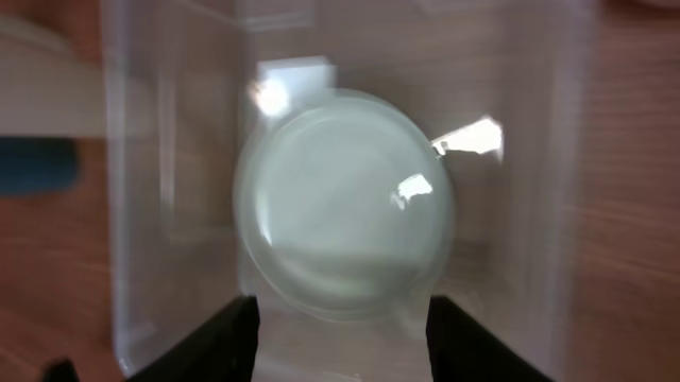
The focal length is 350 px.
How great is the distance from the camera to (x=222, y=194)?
1.224 ft

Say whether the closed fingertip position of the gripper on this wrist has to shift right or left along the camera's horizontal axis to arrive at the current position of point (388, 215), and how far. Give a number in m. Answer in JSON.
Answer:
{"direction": "right", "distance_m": 0.045}

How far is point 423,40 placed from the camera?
29.1 centimetres

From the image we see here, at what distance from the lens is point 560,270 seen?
0.267 m

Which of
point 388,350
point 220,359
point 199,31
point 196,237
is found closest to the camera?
point 220,359

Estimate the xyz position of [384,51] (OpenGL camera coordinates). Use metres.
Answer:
(0.042, 0.122, -0.303)

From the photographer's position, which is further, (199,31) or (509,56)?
(199,31)

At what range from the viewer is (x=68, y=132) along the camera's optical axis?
33.0 centimetres

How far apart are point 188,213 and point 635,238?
36.9 cm

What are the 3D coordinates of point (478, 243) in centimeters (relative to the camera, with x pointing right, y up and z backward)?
(11.8, -4.5, -28.6)

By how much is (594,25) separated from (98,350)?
645mm

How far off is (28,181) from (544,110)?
1.774ft

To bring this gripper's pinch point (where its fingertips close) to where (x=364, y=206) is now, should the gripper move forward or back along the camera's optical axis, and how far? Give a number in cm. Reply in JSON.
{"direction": "forward", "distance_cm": 21.2}

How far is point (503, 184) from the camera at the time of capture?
10.91 inches

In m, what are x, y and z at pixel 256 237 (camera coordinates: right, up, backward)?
(-0.079, -0.047, -0.338)

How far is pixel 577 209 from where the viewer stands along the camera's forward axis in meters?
0.260

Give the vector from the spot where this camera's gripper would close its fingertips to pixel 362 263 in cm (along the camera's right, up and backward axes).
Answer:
(2.3, -3.0, -20.8)

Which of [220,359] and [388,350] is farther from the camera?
[388,350]

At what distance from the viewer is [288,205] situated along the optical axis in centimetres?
33.3

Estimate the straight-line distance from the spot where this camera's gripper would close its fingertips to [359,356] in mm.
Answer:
267

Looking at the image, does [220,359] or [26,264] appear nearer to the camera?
[220,359]

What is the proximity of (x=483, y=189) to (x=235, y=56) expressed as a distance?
0.274 m

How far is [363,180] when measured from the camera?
304 mm

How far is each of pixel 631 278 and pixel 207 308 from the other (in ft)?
1.208

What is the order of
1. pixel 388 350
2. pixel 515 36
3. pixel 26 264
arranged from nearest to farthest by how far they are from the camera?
pixel 515 36
pixel 388 350
pixel 26 264

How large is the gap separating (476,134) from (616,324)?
0.177m

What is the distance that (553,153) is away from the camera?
0.264 m
